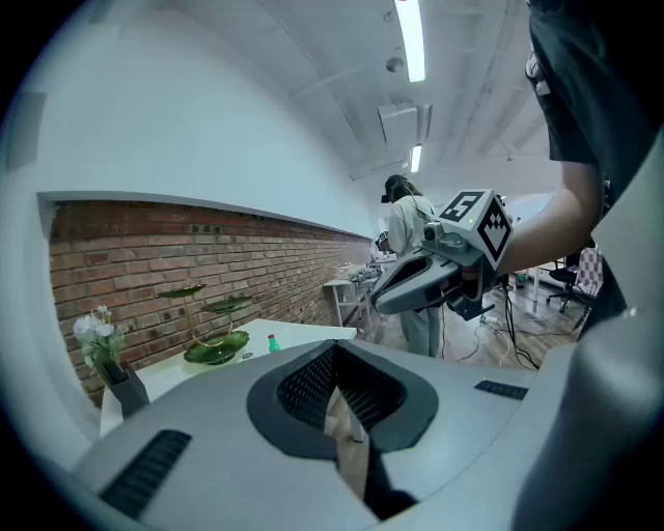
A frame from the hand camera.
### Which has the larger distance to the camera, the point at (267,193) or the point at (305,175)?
The point at (305,175).

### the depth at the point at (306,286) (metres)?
~1.54 m.

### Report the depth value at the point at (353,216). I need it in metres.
~2.95 m.

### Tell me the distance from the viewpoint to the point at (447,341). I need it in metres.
~1.39 m.

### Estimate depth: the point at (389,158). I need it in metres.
~3.05 m.

